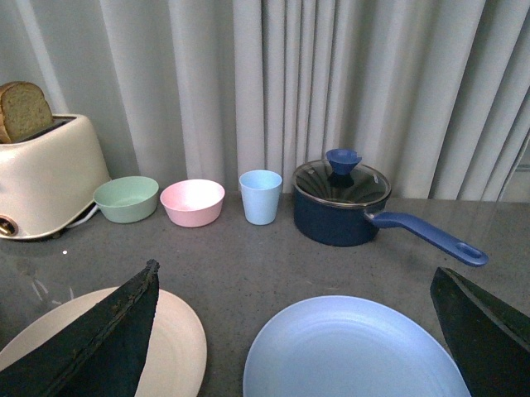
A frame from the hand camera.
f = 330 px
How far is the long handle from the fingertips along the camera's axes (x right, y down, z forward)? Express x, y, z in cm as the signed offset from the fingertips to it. [22.6, 3.1, 31.4]
